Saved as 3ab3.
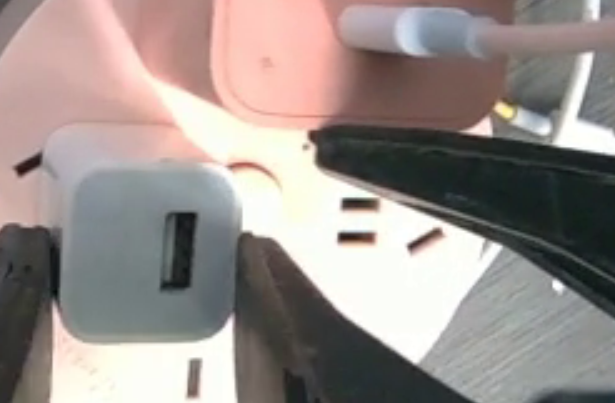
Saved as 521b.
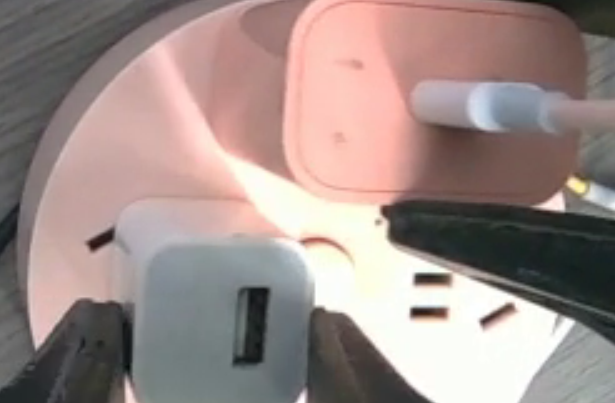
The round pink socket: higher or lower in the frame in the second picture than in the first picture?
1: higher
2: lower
2
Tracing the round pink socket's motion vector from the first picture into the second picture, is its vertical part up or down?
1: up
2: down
2
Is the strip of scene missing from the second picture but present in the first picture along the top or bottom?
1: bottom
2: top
1
